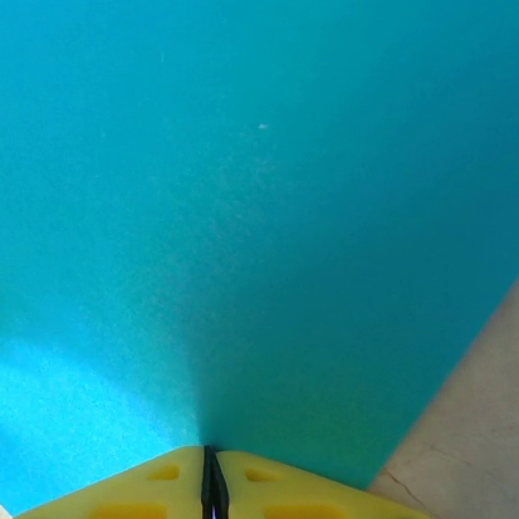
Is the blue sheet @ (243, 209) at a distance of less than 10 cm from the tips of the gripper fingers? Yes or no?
Yes.
